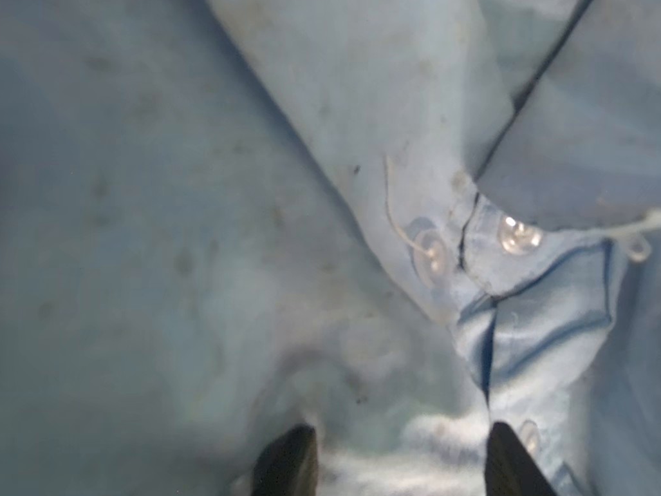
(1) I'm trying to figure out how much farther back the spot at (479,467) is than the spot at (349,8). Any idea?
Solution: about 0.042 m
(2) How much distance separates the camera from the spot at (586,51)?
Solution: about 0.076 m
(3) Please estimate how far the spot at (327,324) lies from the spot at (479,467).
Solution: about 0.057 m
